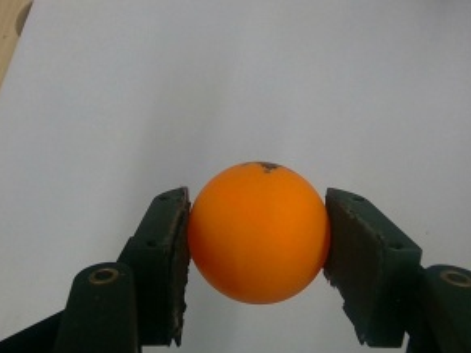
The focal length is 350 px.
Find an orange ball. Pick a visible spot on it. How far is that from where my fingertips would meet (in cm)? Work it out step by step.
Where the fingertips would meet: at (256, 217), depth ~ 11.4 cm
Orange ball: at (258, 221), depth ~ 7.7 cm
Ahead = object depth - fingertip depth = 7.7 - 11.4 = -3.7 cm
Right of the fingertips ~ -0.3 cm
Down from the fingertips ~ -0.2 cm
Distance = sqrt(ahead**2 + right**2 + down**2) = sqrt((-3.7)**2 + (-0.3)**2 + (-0.2)**2) = 3.7 cm
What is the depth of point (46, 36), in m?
0.338
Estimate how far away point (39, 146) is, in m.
0.312
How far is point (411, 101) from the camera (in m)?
0.252
